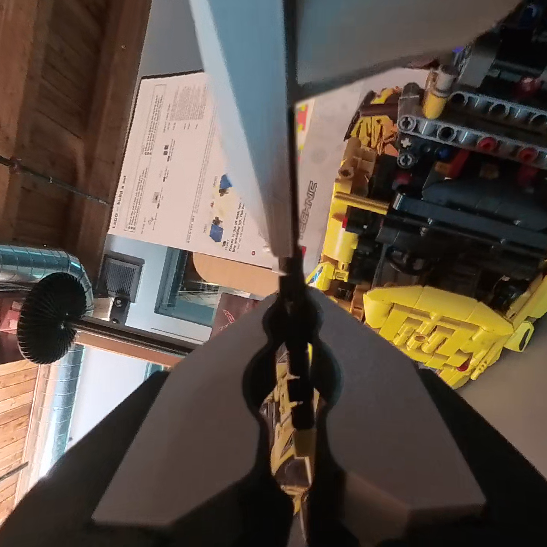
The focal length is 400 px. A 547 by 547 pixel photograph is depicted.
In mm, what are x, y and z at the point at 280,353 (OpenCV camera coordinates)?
(5, 44, 207)

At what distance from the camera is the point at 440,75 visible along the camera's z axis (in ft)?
0.489

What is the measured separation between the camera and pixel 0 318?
2879mm

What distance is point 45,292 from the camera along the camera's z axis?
174.2cm

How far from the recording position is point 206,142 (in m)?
0.686

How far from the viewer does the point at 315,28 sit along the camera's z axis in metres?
0.082

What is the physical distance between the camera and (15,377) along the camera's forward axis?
12.991ft

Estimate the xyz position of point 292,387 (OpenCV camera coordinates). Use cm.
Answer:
(0.7, 3.6, 12.0)

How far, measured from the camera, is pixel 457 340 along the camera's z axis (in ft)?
0.625

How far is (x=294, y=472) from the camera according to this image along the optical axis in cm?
9.7

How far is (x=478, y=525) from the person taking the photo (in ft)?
0.185

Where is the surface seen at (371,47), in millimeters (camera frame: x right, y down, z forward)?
(19, -42, 83)

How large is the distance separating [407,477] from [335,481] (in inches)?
0.50
